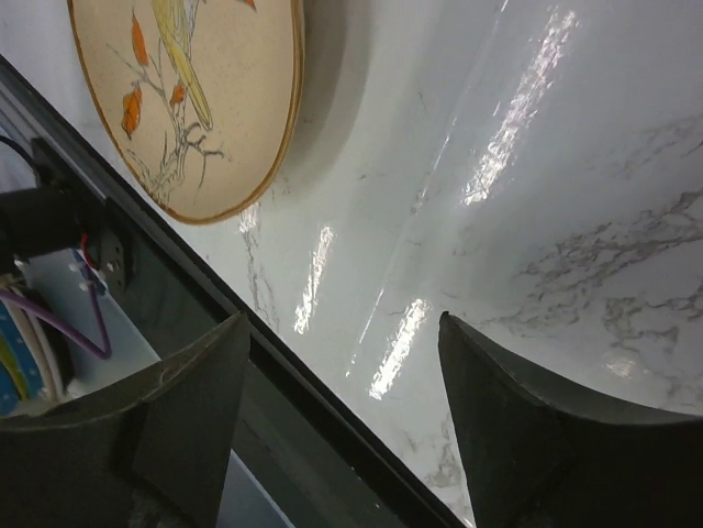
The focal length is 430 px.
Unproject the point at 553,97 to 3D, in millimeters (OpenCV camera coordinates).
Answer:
(59, -49, 124)

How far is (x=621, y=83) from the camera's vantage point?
11.2cm

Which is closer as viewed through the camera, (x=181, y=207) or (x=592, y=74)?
(x=592, y=74)

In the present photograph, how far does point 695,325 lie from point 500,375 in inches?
2.76

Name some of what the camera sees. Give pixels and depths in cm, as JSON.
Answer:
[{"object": "plate", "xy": [187, 88], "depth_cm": 22.7}]

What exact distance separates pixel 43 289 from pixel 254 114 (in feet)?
2.12

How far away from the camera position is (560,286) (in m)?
0.14

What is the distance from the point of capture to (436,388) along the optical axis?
0.19 meters

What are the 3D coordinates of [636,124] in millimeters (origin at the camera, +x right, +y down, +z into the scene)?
(76, -37, 113)

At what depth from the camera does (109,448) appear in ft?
0.20

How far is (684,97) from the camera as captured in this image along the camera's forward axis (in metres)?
0.10

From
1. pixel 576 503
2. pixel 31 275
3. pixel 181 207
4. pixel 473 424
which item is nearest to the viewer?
pixel 576 503

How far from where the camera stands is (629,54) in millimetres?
109

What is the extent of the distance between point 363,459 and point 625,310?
0.559 feet

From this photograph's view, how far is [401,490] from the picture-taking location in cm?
23.3

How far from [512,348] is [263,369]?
0.18 m

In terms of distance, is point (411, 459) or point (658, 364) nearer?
point (658, 364)

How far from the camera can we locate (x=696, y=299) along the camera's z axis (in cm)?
11.7
